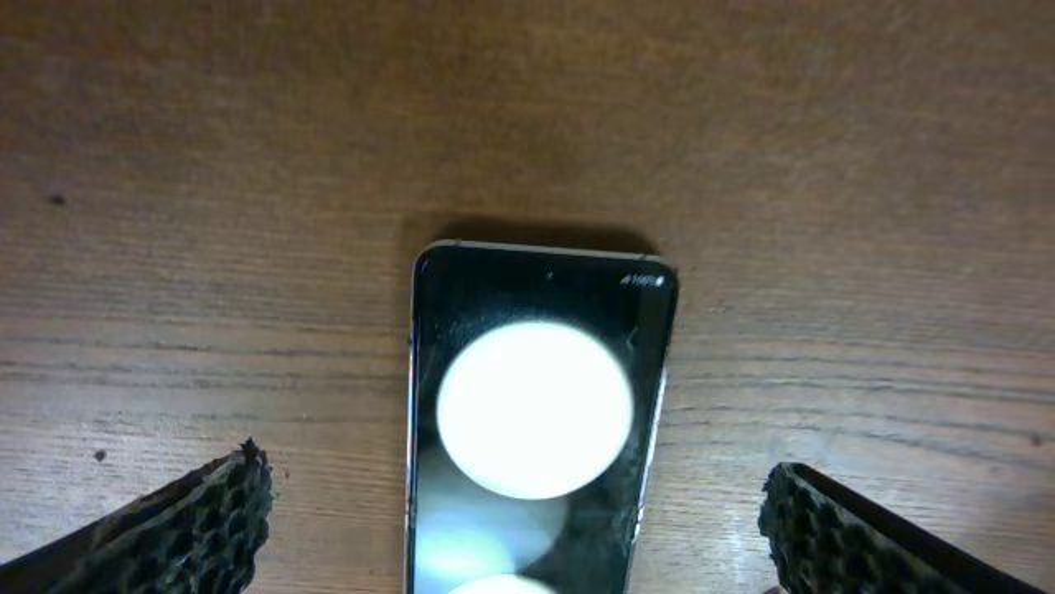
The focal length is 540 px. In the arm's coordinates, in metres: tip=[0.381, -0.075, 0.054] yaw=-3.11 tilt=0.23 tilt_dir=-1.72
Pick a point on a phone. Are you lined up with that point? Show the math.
Phone: pixel (544, 320)
Where the gripper would land: (516, 373)
Error right in the image ≈ 0.008 m
Error up in the image ≈ 0.016 m
Image right, in the arm's axes = (cos(yaw), sin(yaw)) = (cos(-3.11), sin(-3.11)) = (-1.000, -0.032)
Image up, in the arm's axes = (-sin(yaw), cos(yaw)) = (0.032, -1.000)
Move = error right × image right + error up × image up = 0.008 × (-1.000, -0.032) + 0.016 × (0.032, -1.000) = (-0.007, -0.016) m
Target = tip + move = (0.381, -0.075) + (-0.007, -0.016) = (0.374, -0.091) m
Length of the move = √((-0.007)² + (-0.016)²) = 0.017 m
Lined up (within 0.02 m)? 0.017 < 0.02, so yes
